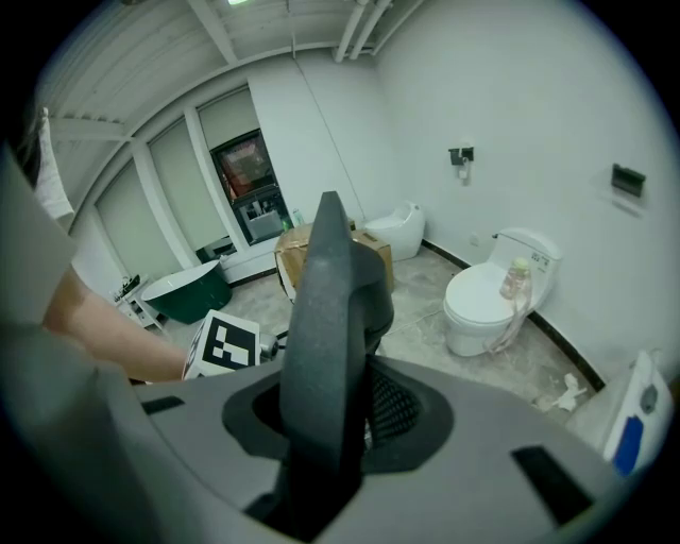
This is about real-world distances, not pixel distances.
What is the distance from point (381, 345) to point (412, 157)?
74.25 inches

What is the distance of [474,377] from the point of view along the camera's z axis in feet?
2.15

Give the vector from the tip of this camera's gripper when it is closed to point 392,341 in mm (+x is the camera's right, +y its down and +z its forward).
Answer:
(346, 398, 897)

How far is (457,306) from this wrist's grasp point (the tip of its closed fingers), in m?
0.70

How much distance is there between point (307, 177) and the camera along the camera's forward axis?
5.526 feet

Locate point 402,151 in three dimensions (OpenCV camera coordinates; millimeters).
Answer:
(705, -1445, 1547)

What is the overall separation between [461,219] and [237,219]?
8.598 ft

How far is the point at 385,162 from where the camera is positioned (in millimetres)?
1721

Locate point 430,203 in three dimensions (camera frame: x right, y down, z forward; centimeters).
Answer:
(95.5, -76.4, 151.6)

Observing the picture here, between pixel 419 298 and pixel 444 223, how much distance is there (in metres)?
0.84

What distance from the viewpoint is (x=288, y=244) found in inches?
39.08

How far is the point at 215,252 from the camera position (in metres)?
2.07

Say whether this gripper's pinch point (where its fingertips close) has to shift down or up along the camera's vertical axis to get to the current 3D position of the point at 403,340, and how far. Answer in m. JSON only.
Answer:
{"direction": "down", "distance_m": 0.389}

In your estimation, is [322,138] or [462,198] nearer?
[462,198]

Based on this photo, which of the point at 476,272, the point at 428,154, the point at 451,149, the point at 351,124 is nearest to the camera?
the point at 476,272

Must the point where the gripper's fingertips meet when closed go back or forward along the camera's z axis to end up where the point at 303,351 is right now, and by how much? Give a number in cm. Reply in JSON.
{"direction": "back", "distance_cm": 4.0}

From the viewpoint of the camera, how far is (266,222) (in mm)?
2058

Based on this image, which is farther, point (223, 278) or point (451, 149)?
point (223, 278)

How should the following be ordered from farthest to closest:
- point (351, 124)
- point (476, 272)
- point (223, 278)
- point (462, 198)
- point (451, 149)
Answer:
point (223, 278) > point (351, 124) > point (462, 198) > point (451, 149) > point (476, 272)

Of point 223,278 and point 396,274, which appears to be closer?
point 396,274

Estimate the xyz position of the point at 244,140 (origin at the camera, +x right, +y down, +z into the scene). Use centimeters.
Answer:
(-118.9, -164.0, 144.7)

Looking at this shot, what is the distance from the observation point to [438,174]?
49.01 inches

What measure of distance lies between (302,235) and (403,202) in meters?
1.19

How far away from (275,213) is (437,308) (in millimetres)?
2159

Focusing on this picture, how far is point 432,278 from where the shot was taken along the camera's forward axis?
138.7cm

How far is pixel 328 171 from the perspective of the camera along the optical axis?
169.3 centimetres

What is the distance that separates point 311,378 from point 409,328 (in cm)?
115.3
